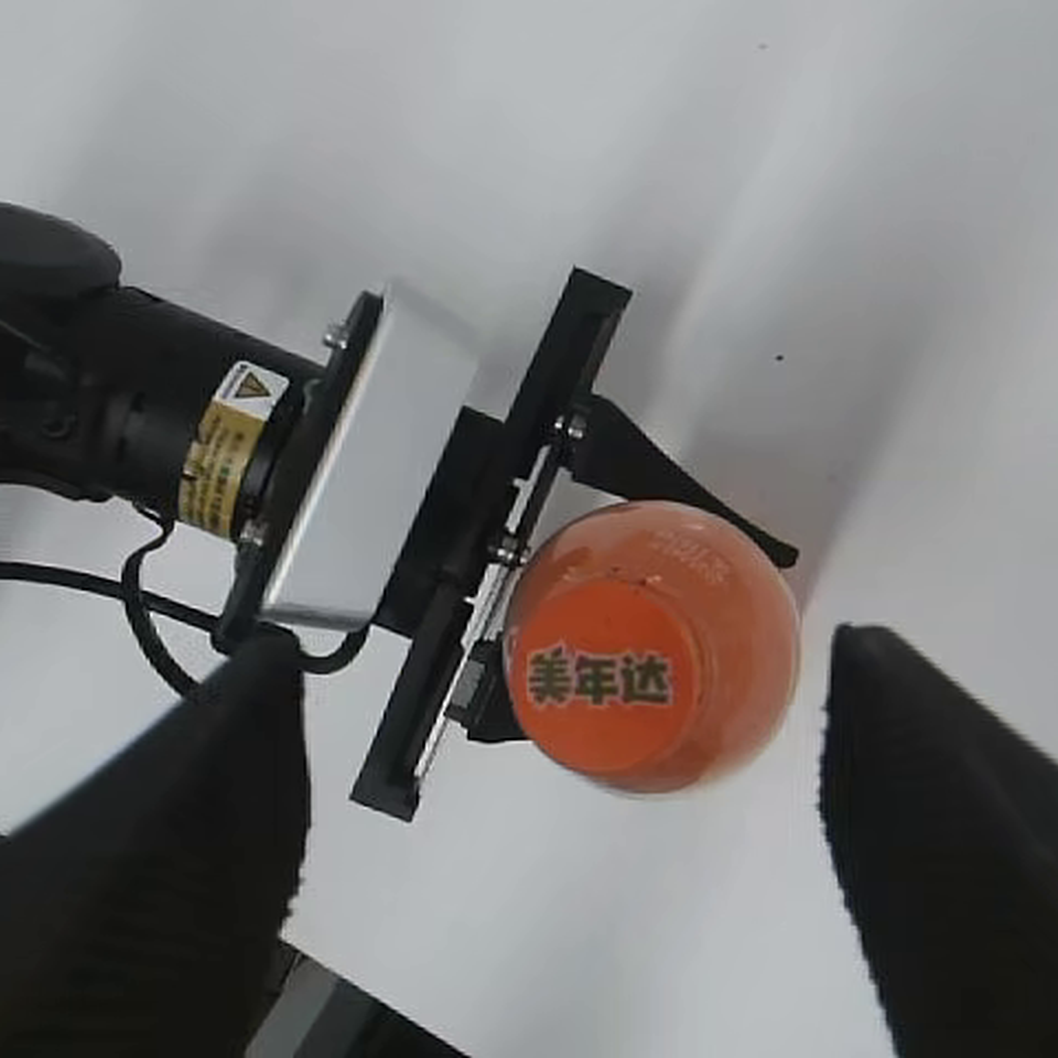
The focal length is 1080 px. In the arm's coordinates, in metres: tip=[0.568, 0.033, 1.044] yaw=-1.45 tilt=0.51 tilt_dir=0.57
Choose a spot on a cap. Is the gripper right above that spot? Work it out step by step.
Cap: pixel (613, 673)
Spot straight below the gripper: (630, 665)
Error right in the picture: about -0.002 m
Error up in the picture: about -0.001 m
Picture right, in the arm's axes = (cos(yaw), sin(yaw)) = (cos(-1.45), sin(-1.45)) = (0.121, -0.993)
Picture up, in the arm's axes = (-sin(yaw), cos(yaw)) = (0.993, 0.121)
Move = error right * picture right + error up * picture up = -0.002 * (0.121, -0.993) + (-0.001) * (0.993, 0.121) = (-0.001, 0.002) m
Target = tip + move = (0.568, 0.033) + (-0.001, 0.002) = (0.567, 0.035) m
Distance to move = sqrt((-0.001)^2 + 0.002^2) = 0.002 m
Lined up (within 0.02 m)? 0.002 < 0.02, so yes
